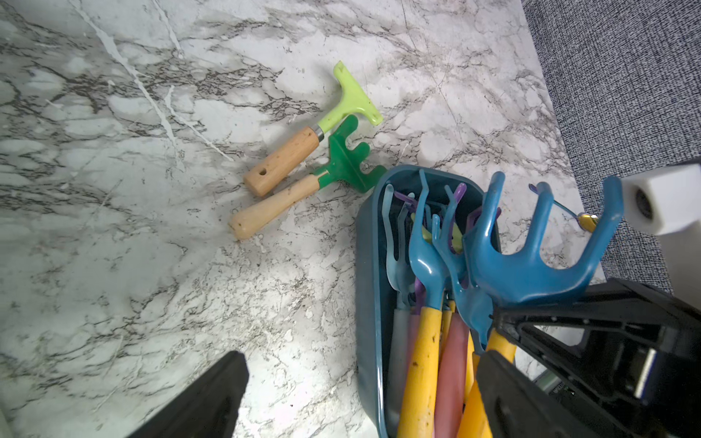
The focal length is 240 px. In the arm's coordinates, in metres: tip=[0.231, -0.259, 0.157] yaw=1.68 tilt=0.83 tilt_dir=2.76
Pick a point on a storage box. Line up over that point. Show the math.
Storage box: at (366, 302)
Going straight down, the gripper lands at: (283, 318)
Gap right in the picture ≈ 0.062 m
Gap up in the picture ≈ 0.013 m
Picture right, in the arm's axes = (cos(yaw), sin(yaw)) = (cos(1.68), sin(1.68)) = (-0.109, 0.994)
Picture up, in the arm's axes = (-sin(yaw), cos(yaw)) = (-0.994, -0.109)
Move = gap right × picture right + gap up × picture up = 0.062 × (-0.109, 0.994) + 0.013 × (-0.994, -0.109) = (-0.020, 0.060) m
Goal = tip + move = (0.231, -0.259) + (-0.020, 0.060) = (0.211, -0.199) m
Length of the move = √((-0.020)² + 0.060²) = 0.063 m
Lined up before moving (within 0.02 m)? 0.063 ≥ 0.02, so no
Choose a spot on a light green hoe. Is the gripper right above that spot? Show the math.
Light green hoe: at (353, 103)
Going straight down, the gripper lands at: (283, 318)
Gap right in the picture ≈ 0.053 m
Gap up in the picture ≈ 0.205 m
Picture right, in the arm's axes = (cos(yaw), sin(yaw)) = (cos(1.68), sin(1.68)) = (-0.109, 0.994)
Picture up, in the arm's axes = (-sin(yaw), cos(yaw)) = (-0.994, -0.109)
Move = gap right × picture right + gap up × picture up = 0.053 × (-0.109, 0.994) + 0.205 × (-0.994, -0.109) = (-0.210, 0.030) m
Goal = tip + move = (0.231, -0.259) + (-0.210, 0.030) = (0.021, -0.229) m
Length of the move = √((-0.210)² + 0.030²) = 0.212 m
Lined up (within 0.02 m)? 0.212 ≥ 0.02, so no
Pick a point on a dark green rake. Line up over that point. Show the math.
Dark green rake: at (345, 162)
Going straight down, the gripper lands at: (283, 318)
Gap right in the picture ≈ 0.054 m
Gap up in the picture ≈ 0.150 m
Picture right, in the arm's axes = (cos(yaw), sin(yaw)) = (cos(1.68), sin(1.68)) = (-0.109, 0.994)
Picture up, in the arm's axes = (-sin(yaw), cos(yaw)) = (-0.994, -0.109)
Move = gap right × picture right + gap up × picture up = 0.054 × (-0.109, 0.994) + 0.150 × (-0.994, -0.109) = (-0.155, 0.037) m
Goal = tip + move = (0.231, -0.259) + (-0.155, 0.037) = (0.076, -0.222) m
Length of the move = √((-0.155)² + 0.037²) = 0.159 m
Lined up before moving (within 0.02 m)? 0.159 ≥ 0.02, so no
